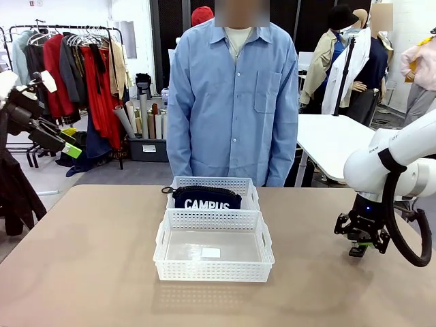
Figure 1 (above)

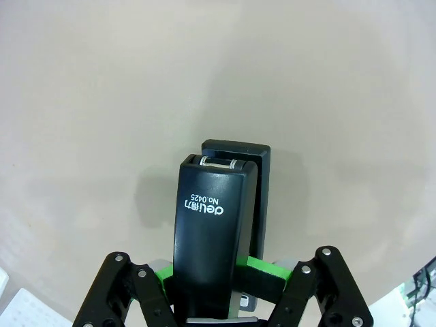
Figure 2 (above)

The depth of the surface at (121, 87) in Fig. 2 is 12.6 centimeters.
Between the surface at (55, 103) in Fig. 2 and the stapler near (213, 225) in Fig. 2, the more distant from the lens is the surface at (55, 103) in Fig. 2.
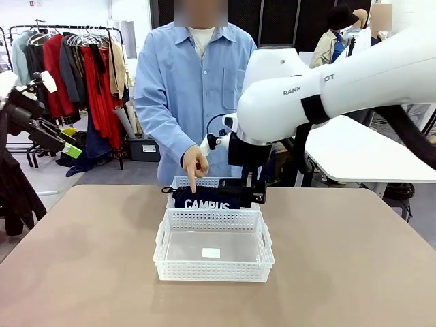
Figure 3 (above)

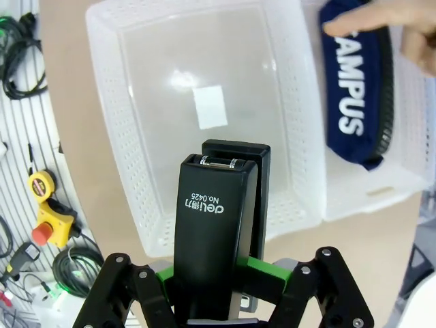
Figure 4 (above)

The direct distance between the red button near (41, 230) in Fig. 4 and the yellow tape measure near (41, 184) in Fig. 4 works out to 9.4 centimeters.
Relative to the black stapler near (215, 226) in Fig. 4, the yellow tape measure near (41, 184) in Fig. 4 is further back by 32.3 centimeters.
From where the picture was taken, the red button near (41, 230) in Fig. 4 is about 38.5 centimeters away.
